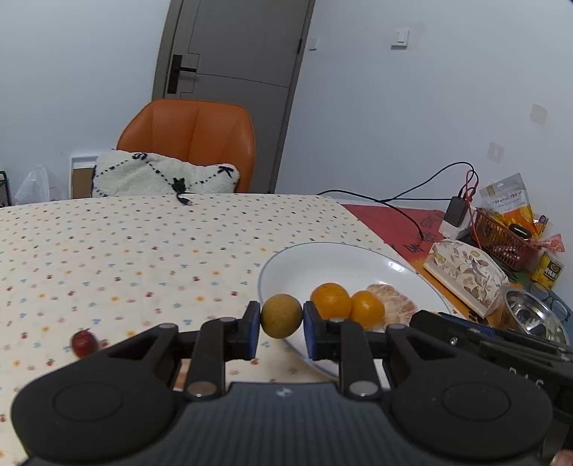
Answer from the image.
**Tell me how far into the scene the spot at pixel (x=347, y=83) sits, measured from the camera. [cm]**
122.9

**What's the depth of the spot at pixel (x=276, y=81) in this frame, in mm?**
1593

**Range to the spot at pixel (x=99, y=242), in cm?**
30.3

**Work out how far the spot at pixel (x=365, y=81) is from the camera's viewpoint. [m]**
1.116

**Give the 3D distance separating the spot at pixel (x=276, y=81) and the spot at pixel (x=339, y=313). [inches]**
67.5

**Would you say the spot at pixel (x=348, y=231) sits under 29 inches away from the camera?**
Yes.

